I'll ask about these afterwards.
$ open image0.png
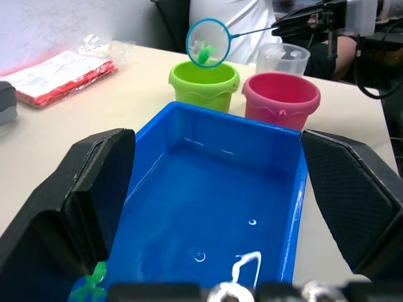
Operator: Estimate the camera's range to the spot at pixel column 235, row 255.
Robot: The spot at pixel column 235, row 255 sits about 0.244 meters away.
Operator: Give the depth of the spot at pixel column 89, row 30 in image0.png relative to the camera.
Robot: Estimated at 0.709 meters.
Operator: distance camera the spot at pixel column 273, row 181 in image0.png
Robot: Close to 0.331 meters.
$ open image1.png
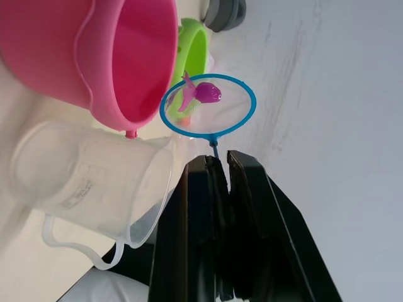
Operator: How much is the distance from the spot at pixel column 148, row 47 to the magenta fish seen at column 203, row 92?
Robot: About 0.067 meters.
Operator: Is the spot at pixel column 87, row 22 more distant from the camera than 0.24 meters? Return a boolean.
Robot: false
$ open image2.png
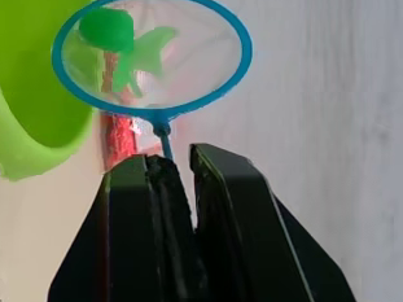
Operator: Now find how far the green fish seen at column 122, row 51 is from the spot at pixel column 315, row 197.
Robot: roughly 0.537 meters
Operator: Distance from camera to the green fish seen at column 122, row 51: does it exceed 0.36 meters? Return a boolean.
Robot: false
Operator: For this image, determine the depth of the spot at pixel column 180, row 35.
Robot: I'd say 0.194 meters.
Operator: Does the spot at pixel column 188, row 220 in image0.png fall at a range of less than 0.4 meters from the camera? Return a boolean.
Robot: true
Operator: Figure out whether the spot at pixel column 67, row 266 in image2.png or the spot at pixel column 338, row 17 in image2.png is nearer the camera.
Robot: The spot at pixel column 67, row 266 in image2.png is in front.
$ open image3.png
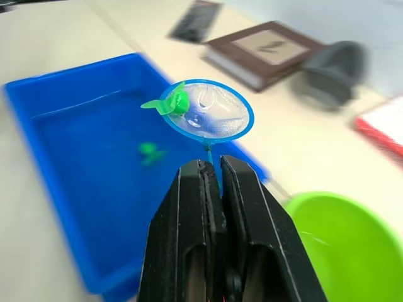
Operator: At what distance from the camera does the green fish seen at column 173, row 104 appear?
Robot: Estimated at 0.180 meters.
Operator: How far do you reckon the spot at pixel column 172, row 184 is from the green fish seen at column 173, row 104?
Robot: Just about 0.115 meters.
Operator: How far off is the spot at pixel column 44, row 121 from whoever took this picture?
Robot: Somewhere near 0.344 meters.
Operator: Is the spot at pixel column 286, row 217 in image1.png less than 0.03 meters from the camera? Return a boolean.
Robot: false
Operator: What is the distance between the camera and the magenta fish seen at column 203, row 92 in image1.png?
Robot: The camera is 0.193 meters from the magenta fish seen at column 203, row 92 in image1.png.
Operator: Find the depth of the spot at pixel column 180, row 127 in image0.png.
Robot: Roughly 0.359 meters from the viewpoint.
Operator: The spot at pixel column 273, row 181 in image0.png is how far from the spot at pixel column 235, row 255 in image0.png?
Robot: About 0.123 meters apart.
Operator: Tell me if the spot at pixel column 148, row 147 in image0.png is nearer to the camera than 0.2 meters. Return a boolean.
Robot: false
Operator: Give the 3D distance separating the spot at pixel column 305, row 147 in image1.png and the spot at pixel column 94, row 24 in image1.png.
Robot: Looks like 0.659 meters.
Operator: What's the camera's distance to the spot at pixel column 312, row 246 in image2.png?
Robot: It's roughly 0.068 meters from the lens.
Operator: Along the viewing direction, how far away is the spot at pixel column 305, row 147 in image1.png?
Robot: Close to 0.682 meters.
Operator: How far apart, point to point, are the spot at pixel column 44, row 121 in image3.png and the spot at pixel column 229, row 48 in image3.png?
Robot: I'd say 0.389 meters.
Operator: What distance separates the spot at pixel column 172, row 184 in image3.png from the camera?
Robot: The depth is 0.074 meters.
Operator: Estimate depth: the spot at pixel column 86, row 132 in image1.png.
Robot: The depth is 0.216 meters.
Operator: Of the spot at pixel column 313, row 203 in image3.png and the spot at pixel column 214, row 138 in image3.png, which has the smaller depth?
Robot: The spot at pixel column 214, row 138 in image3.png is nearer.
